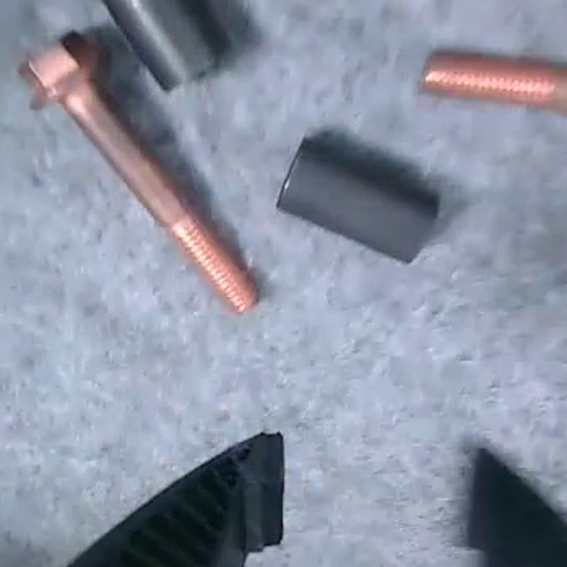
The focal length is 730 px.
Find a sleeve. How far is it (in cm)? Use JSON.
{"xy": [358, 197], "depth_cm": 16.4}
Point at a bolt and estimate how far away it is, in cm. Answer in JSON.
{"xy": [142, 168], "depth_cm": 16.6}
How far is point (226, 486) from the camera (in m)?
0.115
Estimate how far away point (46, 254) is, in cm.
18.9
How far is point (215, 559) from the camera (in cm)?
10.0
